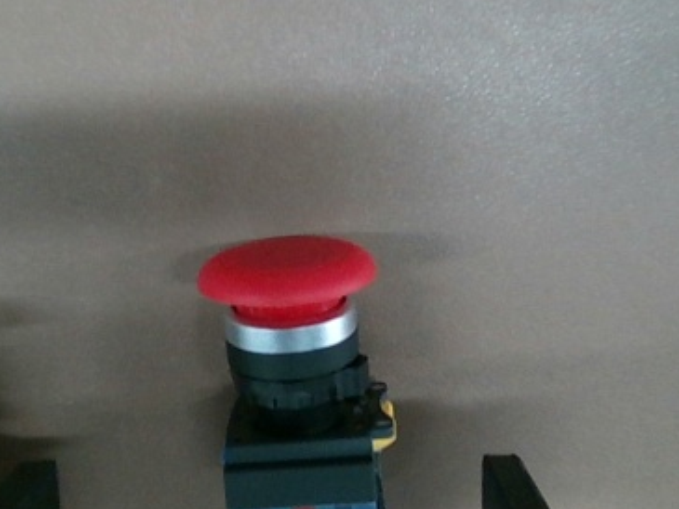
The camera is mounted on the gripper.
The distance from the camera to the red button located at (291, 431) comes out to 16 cm.
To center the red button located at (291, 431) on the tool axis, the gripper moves 0 cm to the right and 1 cm up.
